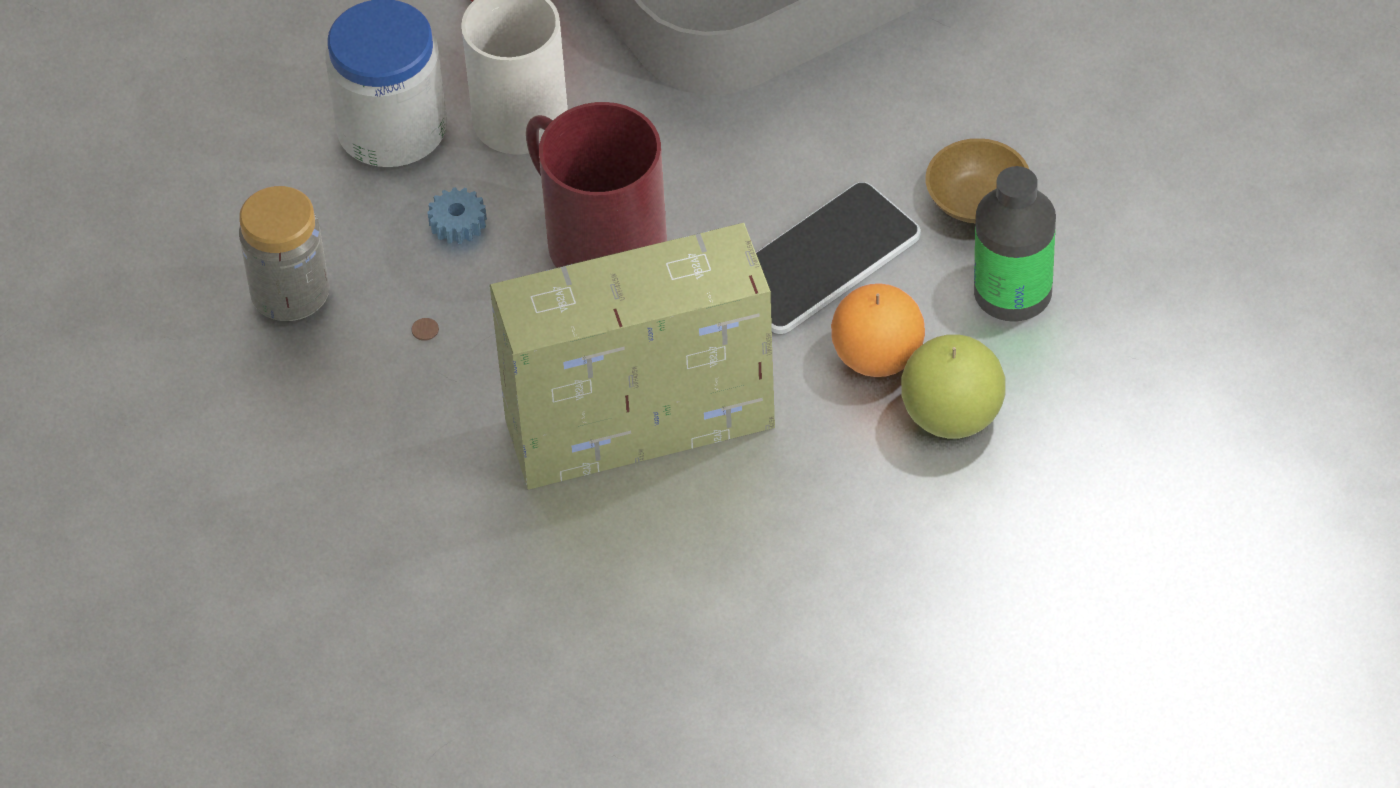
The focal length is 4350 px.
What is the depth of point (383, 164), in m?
3.361
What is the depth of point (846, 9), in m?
3.402
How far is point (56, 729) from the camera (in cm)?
306.9
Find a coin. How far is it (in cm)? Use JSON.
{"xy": [425, 329], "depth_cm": 327.1}
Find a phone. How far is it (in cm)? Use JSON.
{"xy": [832, 252], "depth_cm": 329.4}
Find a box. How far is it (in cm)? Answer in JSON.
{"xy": [635, 355], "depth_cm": 309.1}
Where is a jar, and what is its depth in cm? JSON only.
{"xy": [385, 83], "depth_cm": 329.1}
